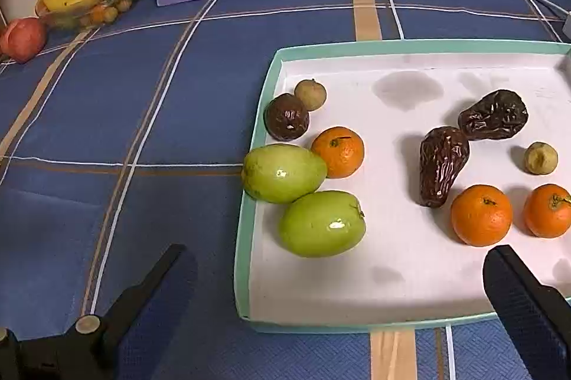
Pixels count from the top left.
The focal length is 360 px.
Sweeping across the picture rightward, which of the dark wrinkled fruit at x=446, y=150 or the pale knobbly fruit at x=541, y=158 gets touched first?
the dark wrinkled fruit

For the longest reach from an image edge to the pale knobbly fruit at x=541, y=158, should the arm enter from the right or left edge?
left

